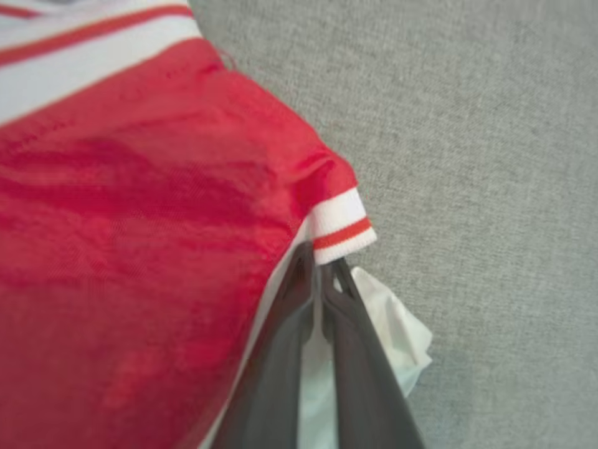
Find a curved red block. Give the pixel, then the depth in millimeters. I don't see the curved red block anywhere in the frame.
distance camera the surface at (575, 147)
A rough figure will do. About 118 mm from the camera.
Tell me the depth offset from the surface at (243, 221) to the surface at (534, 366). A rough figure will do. I'd say 30 mm.
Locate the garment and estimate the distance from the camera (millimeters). (94, 218), 81 mm
